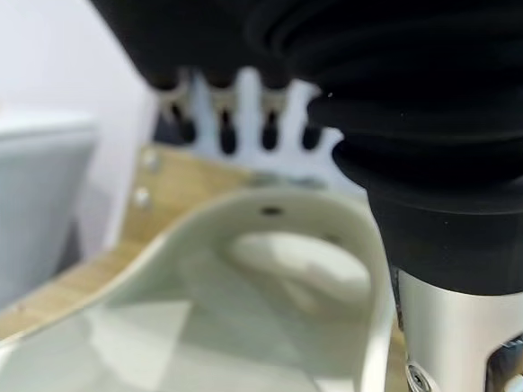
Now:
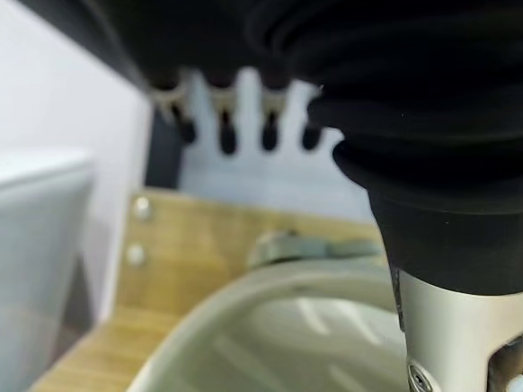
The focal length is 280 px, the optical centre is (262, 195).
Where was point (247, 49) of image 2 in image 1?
on the gripper
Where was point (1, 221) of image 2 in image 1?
[11, 167]
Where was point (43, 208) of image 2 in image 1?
[49, 161]
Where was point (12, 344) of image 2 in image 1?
[9, 285]
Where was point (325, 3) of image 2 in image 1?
on the gripper
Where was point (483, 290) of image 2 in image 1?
on the gripper
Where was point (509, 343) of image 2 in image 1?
on the gripper
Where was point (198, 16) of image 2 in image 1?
on the gripper
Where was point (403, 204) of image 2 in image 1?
on the gripper
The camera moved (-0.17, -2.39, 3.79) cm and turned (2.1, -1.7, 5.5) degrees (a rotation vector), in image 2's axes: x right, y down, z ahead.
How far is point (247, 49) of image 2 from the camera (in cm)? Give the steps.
Match in image 1: it moves with the camera, so can't triangulate
Depth ≈ 9.0 cm
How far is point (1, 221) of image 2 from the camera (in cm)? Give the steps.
Match in image 1: (11, 167)
Lens distortion: small
Corrected for the turn = (11, 167) rotated by (-2.1, 1.7, -5.5) degrees = (25, 201)
Shift in x = 25 − 1 = 24 px
Pixels from centre = 25 − 262 = -237 px
Depth = (focal length × move right − pixels from centre × move ahead) / shift = (280 × (-0.17) − (-237) × 3.79) / 24 = (-47.6 − (-898.23)) / 24 = 850.63 / 24 = 35.4 cm
